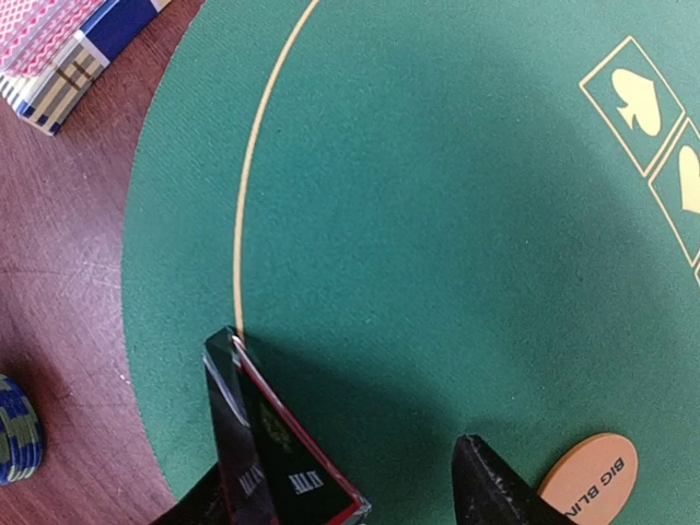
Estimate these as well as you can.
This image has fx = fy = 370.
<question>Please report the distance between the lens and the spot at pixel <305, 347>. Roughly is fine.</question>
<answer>About 10 cm.</answer>
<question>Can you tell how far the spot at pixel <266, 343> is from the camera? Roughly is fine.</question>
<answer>About 9 cm.</answer>
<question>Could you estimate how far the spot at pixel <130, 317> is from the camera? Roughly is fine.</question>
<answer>About 9 cm.</answer>
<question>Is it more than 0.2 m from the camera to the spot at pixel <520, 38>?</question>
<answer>No.</answer>
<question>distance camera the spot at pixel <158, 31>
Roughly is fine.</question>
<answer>About 10 cm.</answer>
